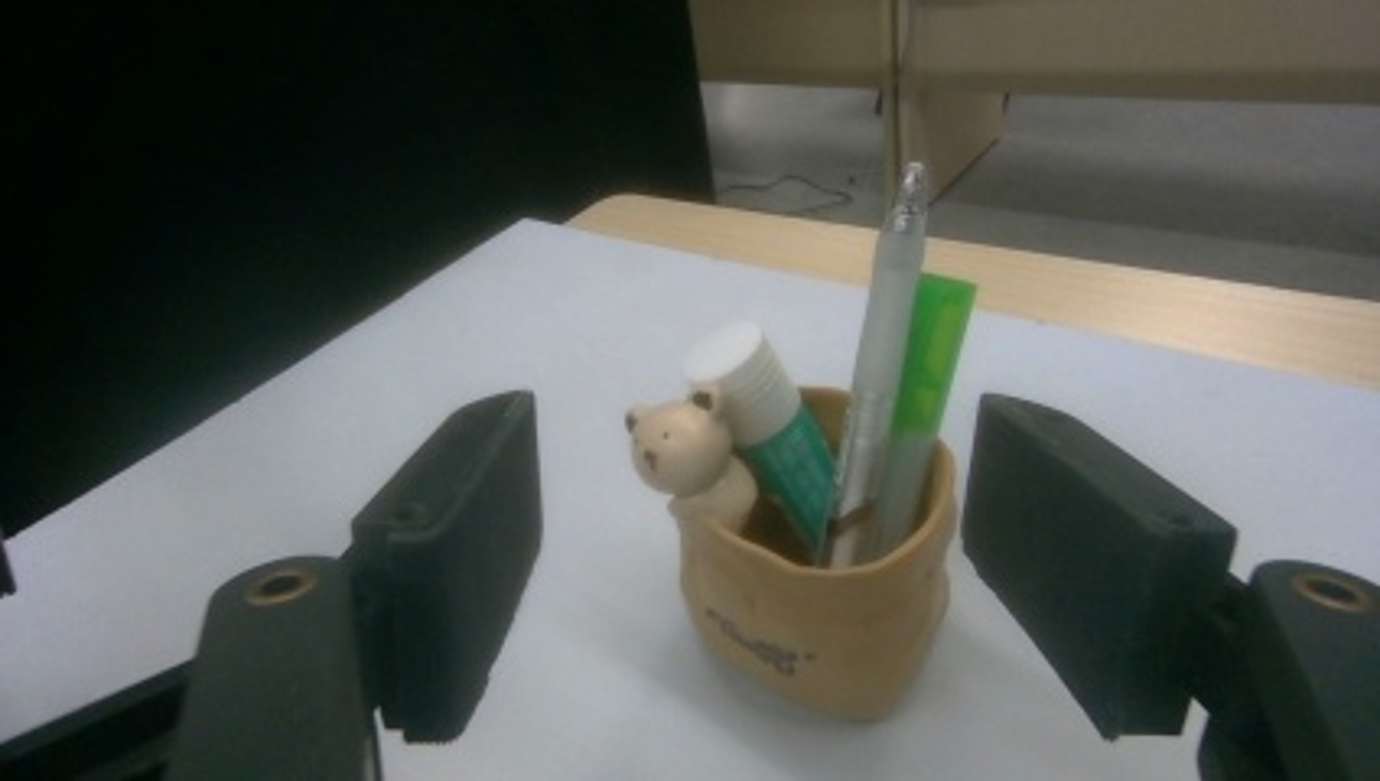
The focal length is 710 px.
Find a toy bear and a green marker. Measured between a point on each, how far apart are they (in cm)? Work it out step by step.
Toy bear: pixel (688, 463), depth ≈ 18.0 cm
Green marker: pixel (942, 310), depth ≈ 17.6 cm
Offset in the image plane ≈ 7.4 cm
Depth offset = 18.0 - 17.6 = 0.4 cm
Total distance = √(offset in the image plane² + depth offset²) = √(7.4² + 0.4²) = 7.4 cm
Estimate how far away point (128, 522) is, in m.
0.358
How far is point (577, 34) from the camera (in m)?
1.066
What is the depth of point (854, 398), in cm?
17.9
